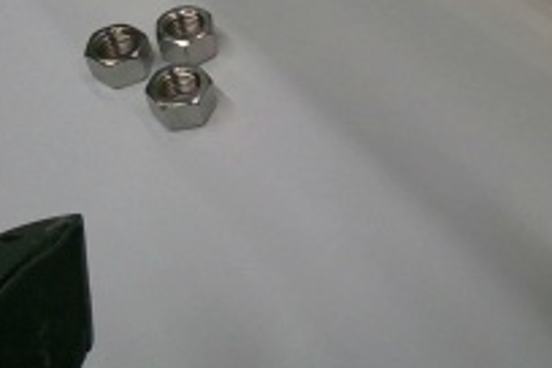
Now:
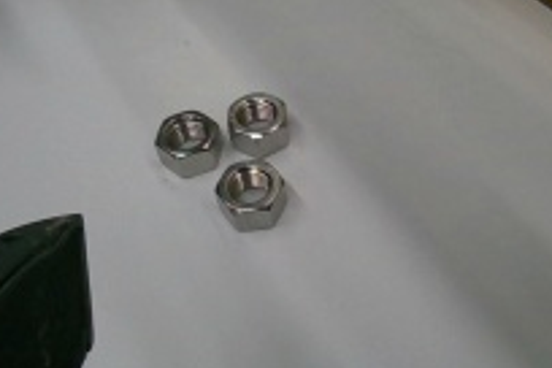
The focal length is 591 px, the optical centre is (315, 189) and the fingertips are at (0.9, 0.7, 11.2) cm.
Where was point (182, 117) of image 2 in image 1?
[111, 30]
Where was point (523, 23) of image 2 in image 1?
out of view
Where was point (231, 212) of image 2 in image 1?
[162, 110]
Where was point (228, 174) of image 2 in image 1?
[157, 76]
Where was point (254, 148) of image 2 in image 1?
[183, 57]
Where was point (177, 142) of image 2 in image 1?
[106, 53]
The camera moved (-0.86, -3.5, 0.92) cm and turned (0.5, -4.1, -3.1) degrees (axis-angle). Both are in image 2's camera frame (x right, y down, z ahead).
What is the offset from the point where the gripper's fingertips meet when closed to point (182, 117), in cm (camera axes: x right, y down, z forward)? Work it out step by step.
In image 1: (111, 30)
Lens distortion: small
With the camera's turn undone = (111, 30) rotated by (-0.5, 4.1, 3.1) degrees = (166, 29)
Disparity in y = 29 - 117 = -88 px
Pixels from centre = 29 - 189 = -160 px
Depth = (focal length × move down - pixels from centre × move ahead) / disparity = (591 × (-3.5) - (-160) × 0.92) / (-88) = (-2068.5 - (-147.2)) / (-88) = -1921.3 / (-88) = 21.8 cm
Right of the camera = (x - centre x) × depth / focal length = (182 - 315) × 21.8 / 591 = -4.9 cm
Down from the camera = (y - centre y) × depth / focal length = (117 - 189) × 21.8 / 591 = -2.7 cm
Offset = (right, down, depth) - fingertips = (-4.9, -2.7, 21.8) - (0.9, 0.7, 11.2) = (-5.8, -3.4, 10.6) cm
Would closing now pinch that exact spot? no
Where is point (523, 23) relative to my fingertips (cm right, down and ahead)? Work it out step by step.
In image 1: out of view, so can't triangulate
Depth by eye ≈ 25.6 cm
Right of the camera = (x - centre x) × depth / focal length = (523 - 315) × 25.6 / 591 = 9.0 cm
Down from the camera = (y - centre y) × depth / focal length = (23 - 189) × 25.6 / 591 = -7.2 cm
Offset = (right, down, depth) - fingertips = (9.0, -7.2, 25.6) - (0.9, 0.7, 11.2) = (8.1, -7.9, 14.4) cm
Would closing now pinch that exact spot? no
